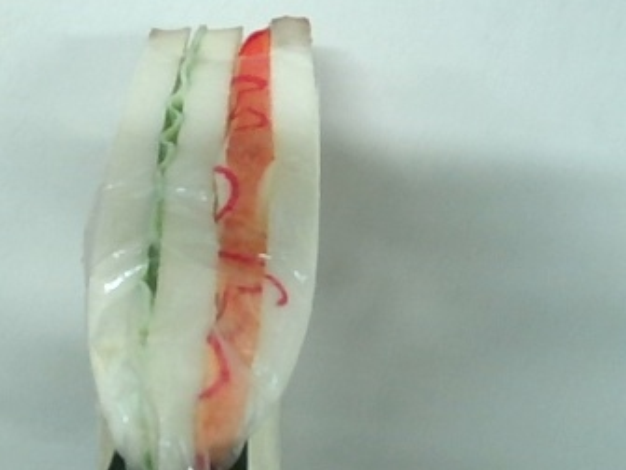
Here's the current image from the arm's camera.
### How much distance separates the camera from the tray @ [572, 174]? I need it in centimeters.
25.9 centimeters

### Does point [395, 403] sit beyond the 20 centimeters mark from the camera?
yes

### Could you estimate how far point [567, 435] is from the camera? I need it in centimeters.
29.0 centimeters

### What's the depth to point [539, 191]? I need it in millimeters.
260 millimeters

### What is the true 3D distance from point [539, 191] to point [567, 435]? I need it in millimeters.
99 millimeters

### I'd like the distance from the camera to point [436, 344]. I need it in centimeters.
27.6 centimeters

